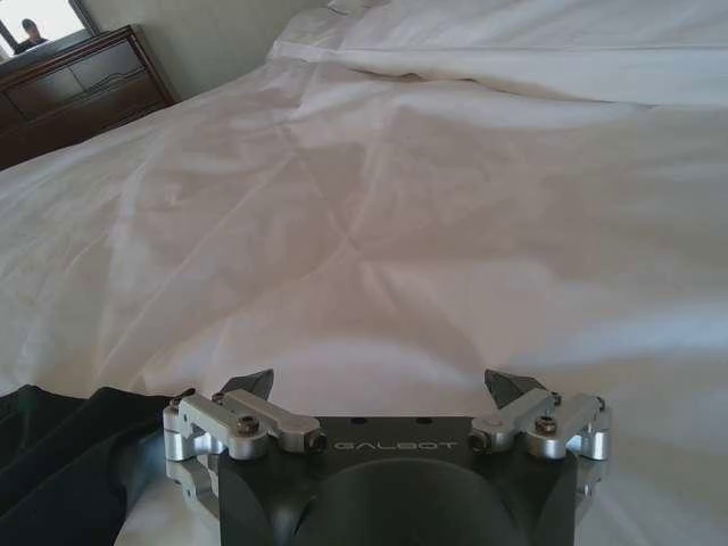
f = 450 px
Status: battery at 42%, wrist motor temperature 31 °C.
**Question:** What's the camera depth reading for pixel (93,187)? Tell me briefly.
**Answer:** About 77.5 cm.

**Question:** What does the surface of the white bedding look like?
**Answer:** It is smooth fabric with soft wrinkles and crease lines running across it.

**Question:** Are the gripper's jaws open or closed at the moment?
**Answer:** The gripper's jaws are open, with a wide gap between them.

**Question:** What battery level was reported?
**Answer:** 42%

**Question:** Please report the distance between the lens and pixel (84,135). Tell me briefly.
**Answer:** Roughly 257.2 cm from the viewpoint.

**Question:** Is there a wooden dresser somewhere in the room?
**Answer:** Yes, at the upper left.

